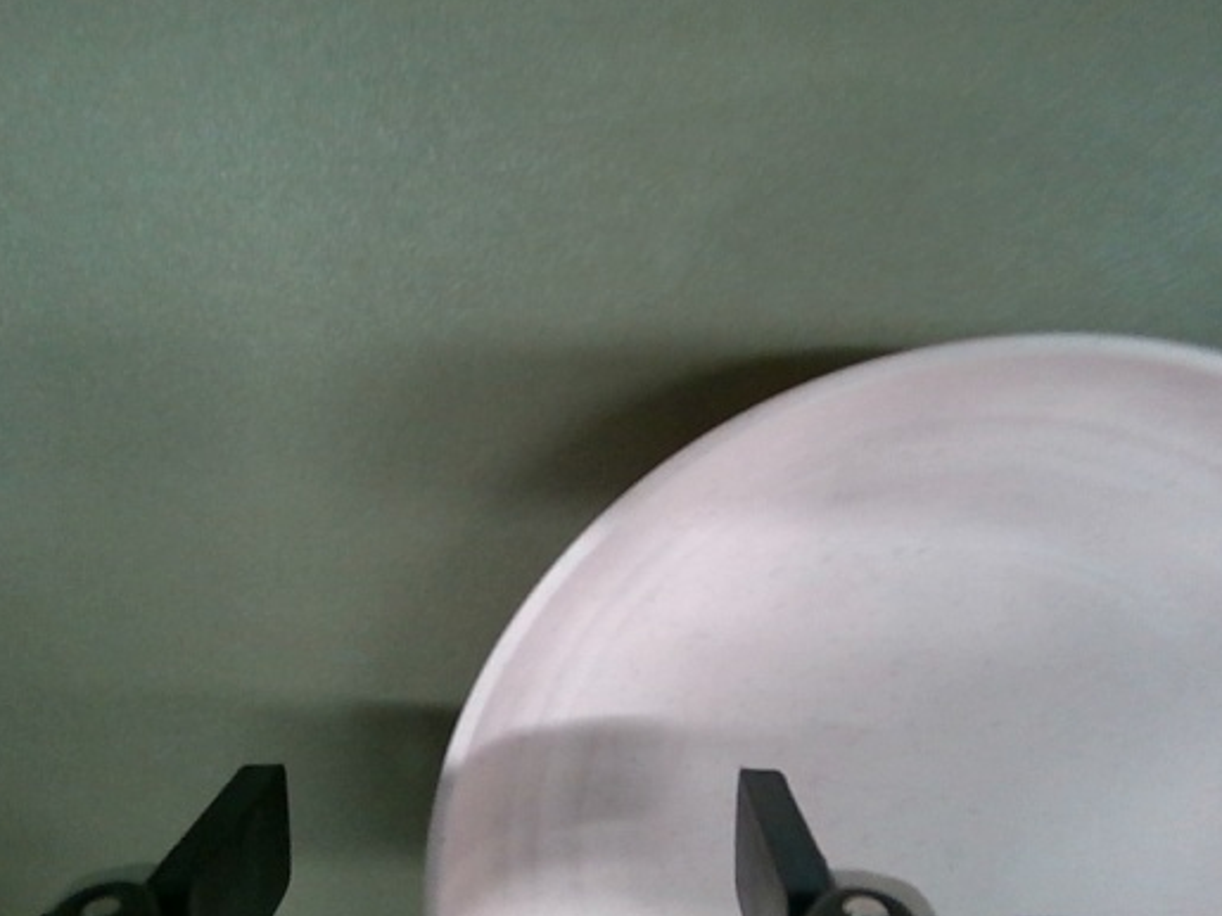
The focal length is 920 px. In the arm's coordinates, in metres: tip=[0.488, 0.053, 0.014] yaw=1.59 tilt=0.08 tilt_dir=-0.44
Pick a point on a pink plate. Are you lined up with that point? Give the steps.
Pink plate: at (938, 649)
Where the gripper would land: (514, 810)
Gap right in the image: about 0.080 m
Gap up in the image: about 0.029 m
Image right, in the arm's axes = (cos(yaw), sin(yaw)) = (cos(1.59), sin(1.59)) = (-0.019, 1.000)
Image up, in the arm's axes = (-sin(yaw), cos(yaw)) = (-1.000, -0.019)
Move = gap right * image right + gap up * image up = 0.080 * (-0.019, 1.000) + 0.029 * (-1.000, -0.019) = (-0.031, 0.079) m
Target = tip + move = (0.488, 0.053) + (-0.031, 0.079) = (0.457, 0.132) m
Length of the move = sqrt((-0.031)^2 + 0.079^2) = 0.085 m
Lined up (within 0.02 m)? 0.085 >= 0.02, so no
